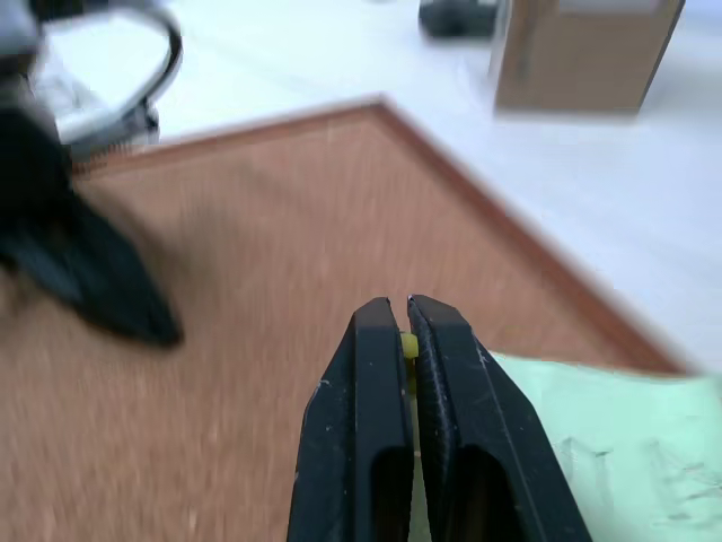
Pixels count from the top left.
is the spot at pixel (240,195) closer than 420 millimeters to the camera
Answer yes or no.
yes
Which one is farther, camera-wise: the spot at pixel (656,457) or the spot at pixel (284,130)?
the spot at pixel (284,130)
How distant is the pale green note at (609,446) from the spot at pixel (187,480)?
approx. 128 millimeters
